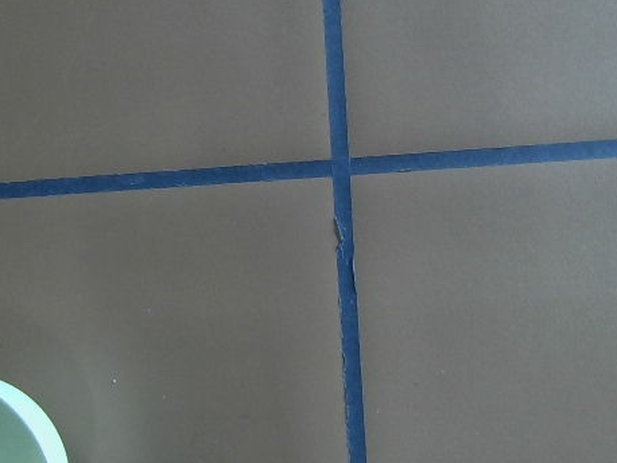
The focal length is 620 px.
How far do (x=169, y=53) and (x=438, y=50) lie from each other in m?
0.156

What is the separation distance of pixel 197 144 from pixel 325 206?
83 millimetres

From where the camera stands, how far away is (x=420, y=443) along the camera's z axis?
0.352 metres

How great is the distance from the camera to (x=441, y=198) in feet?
1.154

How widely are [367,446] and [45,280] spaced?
210 mm

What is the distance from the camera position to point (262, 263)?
35.8cm

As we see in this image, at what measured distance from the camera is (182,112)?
361 millimetres

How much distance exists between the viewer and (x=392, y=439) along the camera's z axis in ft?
1.158

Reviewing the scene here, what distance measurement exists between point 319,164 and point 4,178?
0.188 m

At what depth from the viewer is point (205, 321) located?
36.0cm

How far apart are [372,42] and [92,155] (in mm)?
176

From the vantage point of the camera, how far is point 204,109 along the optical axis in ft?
1.181

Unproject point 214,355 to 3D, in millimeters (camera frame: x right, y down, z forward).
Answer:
(-54, 72, 359)

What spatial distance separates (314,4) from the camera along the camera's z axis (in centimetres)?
35.6

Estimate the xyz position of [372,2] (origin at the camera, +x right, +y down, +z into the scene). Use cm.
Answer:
(3.7, -13.1, 35.4)

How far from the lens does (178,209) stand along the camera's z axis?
1.184ft

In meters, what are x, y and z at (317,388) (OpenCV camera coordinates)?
(0.005, 0.089, 0.356)

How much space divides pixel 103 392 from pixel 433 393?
19.0 cm
